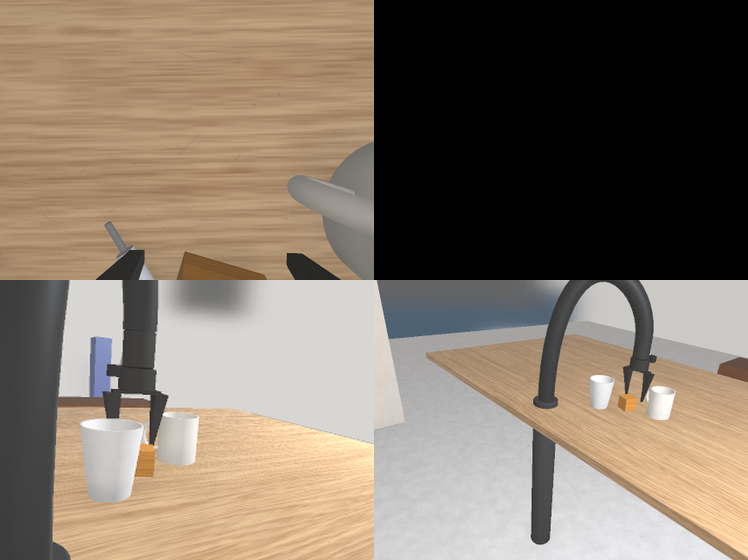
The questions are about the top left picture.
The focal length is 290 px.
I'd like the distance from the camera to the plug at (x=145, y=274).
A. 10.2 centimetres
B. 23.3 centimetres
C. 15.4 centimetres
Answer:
C.
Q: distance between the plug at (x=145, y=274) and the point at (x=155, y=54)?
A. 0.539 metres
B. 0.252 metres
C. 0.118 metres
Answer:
C.
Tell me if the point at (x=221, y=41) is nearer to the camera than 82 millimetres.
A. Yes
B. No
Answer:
B.
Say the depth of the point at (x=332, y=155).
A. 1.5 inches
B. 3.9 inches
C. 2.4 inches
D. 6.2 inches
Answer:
D.
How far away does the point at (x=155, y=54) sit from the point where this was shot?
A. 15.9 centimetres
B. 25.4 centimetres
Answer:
A.
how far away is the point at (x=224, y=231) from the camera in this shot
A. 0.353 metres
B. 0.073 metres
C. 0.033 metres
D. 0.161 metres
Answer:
D.
